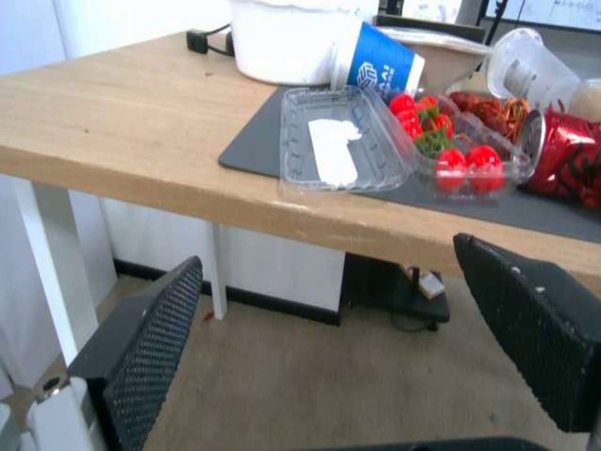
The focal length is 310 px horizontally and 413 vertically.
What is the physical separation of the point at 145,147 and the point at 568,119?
0.37 metres

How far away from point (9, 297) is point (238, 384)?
2.130 ft

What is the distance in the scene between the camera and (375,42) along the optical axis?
40.2 centimetres

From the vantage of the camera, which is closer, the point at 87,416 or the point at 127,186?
the point at 87,416

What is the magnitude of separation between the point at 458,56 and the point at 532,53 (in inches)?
5.15

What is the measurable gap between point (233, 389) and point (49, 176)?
31.40 inches

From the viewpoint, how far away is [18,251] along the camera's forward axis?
80.9 centimetres

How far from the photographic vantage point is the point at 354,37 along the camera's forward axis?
40.0cm

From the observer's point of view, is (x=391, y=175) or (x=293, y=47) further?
(x=293, y=47)

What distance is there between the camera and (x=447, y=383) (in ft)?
3.38

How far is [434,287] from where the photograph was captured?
3.964 feet

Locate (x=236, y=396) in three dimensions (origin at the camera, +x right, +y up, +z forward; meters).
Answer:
(-0.200, -0.374, 0.928)

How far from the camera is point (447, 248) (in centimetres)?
21.5

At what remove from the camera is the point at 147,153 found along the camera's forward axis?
10.63 inches

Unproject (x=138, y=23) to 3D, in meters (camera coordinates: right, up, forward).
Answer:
(-0.460, 0.443, 0.837)

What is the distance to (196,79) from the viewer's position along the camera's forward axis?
468 millimetres

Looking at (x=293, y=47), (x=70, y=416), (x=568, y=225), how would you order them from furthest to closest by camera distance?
(x=293, y=47) → (x=568, y=225) → (x=70, y=416)

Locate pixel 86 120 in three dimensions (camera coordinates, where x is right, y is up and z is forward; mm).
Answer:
(-223, 88, 308)

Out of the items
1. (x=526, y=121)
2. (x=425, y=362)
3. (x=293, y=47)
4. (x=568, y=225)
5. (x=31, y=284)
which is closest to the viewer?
(x=568, y=225)

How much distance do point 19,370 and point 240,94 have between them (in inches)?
37.44

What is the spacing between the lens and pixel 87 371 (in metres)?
0.07

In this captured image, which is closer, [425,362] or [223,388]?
[223,388]

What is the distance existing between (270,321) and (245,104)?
0.83 metres
